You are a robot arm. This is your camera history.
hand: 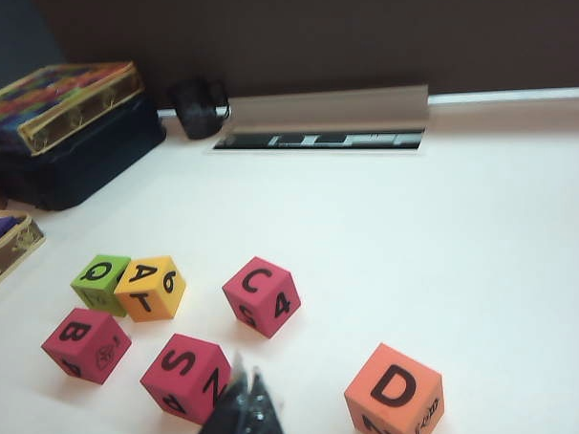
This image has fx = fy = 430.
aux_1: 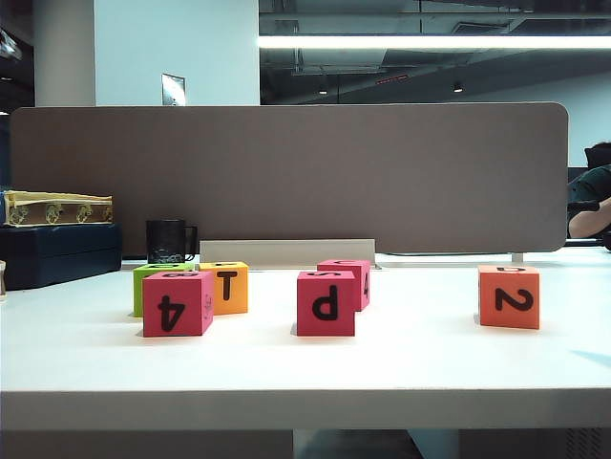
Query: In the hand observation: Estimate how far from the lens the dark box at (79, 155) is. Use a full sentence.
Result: The depth of the dark box at (79, 155) is 736 millimeters.
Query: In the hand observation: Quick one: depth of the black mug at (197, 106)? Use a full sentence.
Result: From where the picture was taken, the black mug at (197, 106) is about 818 millimeters away.
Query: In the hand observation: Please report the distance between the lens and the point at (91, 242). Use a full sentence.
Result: The point at (91, 242) appears at a camera distance of 650 millimeters.
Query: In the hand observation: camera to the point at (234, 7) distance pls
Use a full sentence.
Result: Relative to the camera, the point at (234, 7) sits at a depth of 724 millimeters.
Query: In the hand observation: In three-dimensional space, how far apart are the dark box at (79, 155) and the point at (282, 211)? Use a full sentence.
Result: Measured in 3D, the distance from the dark box at (79, 155) to the point at (282, 211) is 384 millimeters.
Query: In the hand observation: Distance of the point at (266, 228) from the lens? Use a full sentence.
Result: The image puts the point at (266, 228) at a depth of 573 millimeters.
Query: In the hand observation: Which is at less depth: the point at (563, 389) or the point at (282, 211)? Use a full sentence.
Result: Looking at the point at (563, 389) and the point at (282, 211), what sits nearer the lens is the point at (563, 389).
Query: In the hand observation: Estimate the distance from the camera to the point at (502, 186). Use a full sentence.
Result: The estimated depth of the point at (502, 186) from the camera is 524 millimeters.
